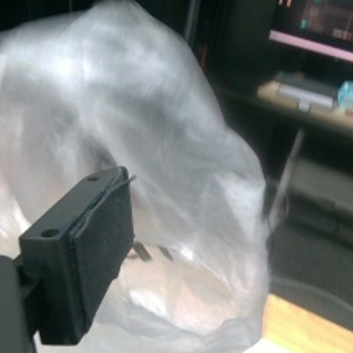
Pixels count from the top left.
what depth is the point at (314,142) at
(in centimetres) 158.3
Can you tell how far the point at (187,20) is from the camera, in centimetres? 193.6
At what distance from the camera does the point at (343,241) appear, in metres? 1.745
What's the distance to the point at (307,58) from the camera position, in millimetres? 1564
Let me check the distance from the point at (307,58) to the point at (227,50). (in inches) 21.0
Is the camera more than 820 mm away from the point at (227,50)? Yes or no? yes
